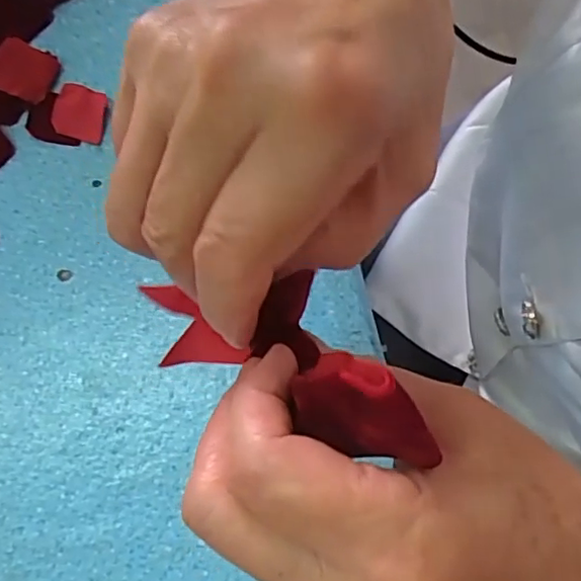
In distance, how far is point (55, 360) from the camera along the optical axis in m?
0.34

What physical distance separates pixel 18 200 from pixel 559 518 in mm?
335

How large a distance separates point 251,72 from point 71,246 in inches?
10.12

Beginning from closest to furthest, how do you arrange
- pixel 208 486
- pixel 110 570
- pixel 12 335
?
pixel 208 486
pixel 110 570
pixel 12 335

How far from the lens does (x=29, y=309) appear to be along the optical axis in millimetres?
352

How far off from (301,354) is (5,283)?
0.784ft

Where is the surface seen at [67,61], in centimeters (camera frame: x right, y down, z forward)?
(-14.5, -14.8, 39.1)

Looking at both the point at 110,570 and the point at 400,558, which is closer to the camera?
the point at 400,558

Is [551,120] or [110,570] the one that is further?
[110,570]

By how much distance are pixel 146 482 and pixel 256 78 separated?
10.02 inches

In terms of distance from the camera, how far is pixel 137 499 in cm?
32.5

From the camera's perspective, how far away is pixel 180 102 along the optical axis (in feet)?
0.49

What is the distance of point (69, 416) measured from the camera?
336mm

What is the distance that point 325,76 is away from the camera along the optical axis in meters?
0.13

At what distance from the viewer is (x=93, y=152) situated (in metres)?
0.37

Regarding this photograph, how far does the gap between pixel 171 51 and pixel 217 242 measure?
0.05m

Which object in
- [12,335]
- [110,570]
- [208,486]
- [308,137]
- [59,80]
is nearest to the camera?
[308,137]

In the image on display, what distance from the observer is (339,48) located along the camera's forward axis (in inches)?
5.44

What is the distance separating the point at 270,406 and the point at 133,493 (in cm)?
20.0

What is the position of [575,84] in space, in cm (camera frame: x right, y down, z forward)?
(9.9, -7.1, 21.2)

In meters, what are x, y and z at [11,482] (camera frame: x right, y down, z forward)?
(-0.152, 0.105, 0.328)

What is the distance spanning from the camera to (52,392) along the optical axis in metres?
0.34
